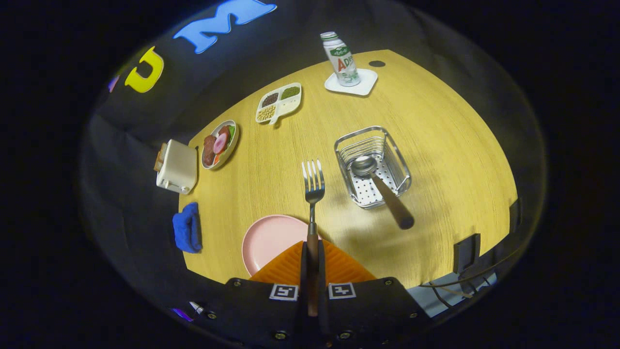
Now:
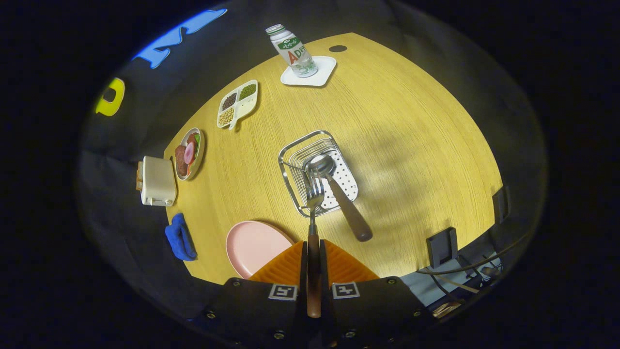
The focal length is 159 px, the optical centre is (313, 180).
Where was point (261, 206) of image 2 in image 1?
[293, 202]
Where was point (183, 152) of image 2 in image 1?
[213, 142]
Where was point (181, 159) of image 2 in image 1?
[210, 148]
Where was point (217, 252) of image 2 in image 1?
[227, 247]
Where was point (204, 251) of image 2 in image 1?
[211, 245]
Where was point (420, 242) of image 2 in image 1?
[449, 247]
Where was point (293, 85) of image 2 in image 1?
[337, 91]
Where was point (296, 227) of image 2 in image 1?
[328, 226]
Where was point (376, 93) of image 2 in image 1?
[414, 107]
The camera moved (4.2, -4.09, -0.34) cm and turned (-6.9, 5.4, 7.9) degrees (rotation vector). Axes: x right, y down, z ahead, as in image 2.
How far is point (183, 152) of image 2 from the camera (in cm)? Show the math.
Match in image 1: (213, 142)
Lens distortion: too large to triangulate
Depth ~ 42.2 cm
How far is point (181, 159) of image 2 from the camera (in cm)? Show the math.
Match in image 1: (210, 148)
Lens distortion: too large to triangulate
Depth ~ 41.6 cm
